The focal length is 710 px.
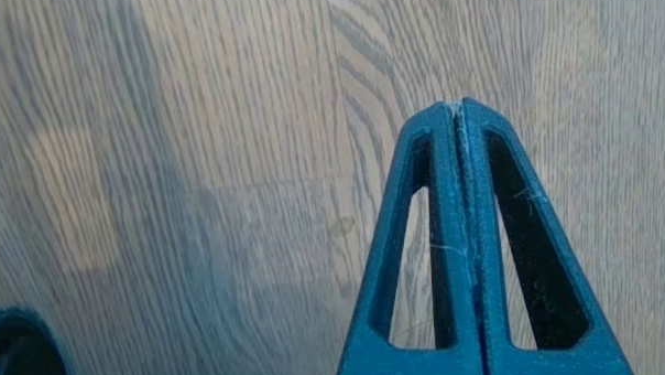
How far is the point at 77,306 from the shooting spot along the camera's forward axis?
0.57 meters

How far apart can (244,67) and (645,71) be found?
10.42 inches

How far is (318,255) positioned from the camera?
1.743 ft

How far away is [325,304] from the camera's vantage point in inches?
21.63

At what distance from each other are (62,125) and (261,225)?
15.4 centimetres

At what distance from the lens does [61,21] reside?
476 mm

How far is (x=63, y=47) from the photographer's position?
19.05 inches

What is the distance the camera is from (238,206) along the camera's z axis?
523 millimetres

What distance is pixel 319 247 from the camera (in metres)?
0.53

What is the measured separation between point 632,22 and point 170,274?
0.38m

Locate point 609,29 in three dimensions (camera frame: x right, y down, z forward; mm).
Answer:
(178, -101, 438)

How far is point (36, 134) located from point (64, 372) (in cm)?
19.3

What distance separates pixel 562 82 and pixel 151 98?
0.28m

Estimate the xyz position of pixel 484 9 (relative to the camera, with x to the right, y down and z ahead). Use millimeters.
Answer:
(97, -113, 442)

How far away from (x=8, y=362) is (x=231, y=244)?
168mm

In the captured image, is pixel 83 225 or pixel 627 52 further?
pixel 83 225

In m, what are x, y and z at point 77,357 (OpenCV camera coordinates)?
(-0.203, 0.136, 0.596)

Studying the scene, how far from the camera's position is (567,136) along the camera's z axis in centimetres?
47.1

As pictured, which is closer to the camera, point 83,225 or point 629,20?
point 629,20

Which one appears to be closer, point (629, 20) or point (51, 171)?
point (629, 20)

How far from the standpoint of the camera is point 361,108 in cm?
48.0
